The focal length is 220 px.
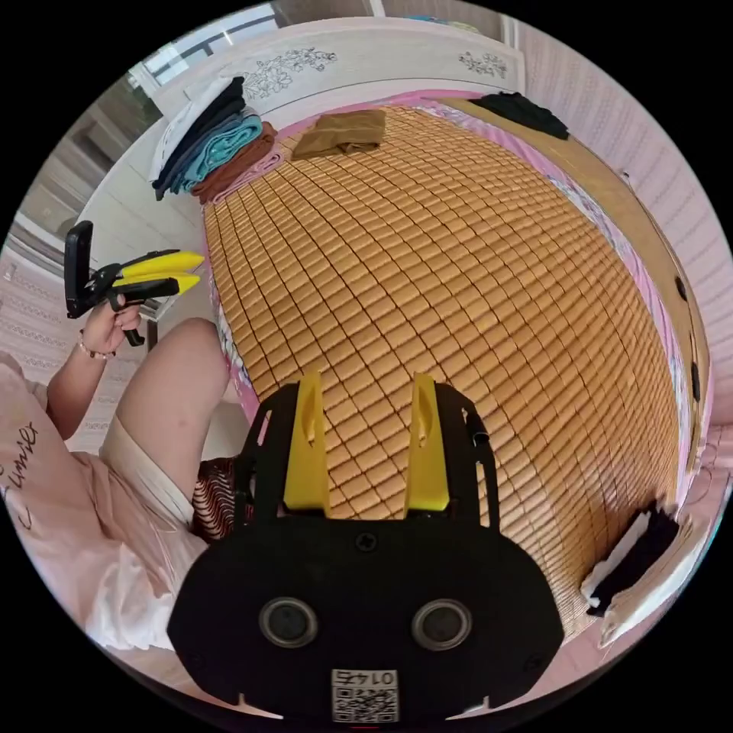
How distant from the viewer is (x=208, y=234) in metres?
0.339

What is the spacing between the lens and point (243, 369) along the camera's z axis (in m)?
0.278
